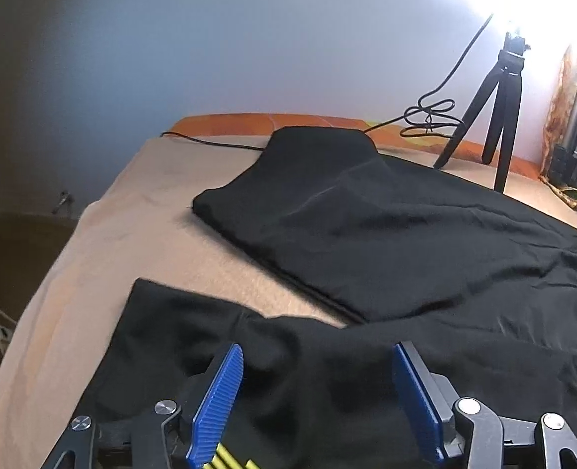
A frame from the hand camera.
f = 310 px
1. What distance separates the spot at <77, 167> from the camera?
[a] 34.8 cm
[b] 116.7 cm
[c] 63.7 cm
c
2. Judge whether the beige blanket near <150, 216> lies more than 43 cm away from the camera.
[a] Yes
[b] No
b
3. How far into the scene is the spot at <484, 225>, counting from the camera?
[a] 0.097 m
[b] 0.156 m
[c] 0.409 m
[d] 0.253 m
d
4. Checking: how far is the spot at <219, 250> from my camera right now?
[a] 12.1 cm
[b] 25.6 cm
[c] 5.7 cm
b
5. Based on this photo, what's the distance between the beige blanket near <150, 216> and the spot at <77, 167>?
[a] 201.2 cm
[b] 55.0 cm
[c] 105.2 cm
b
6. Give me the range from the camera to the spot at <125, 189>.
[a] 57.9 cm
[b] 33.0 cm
b
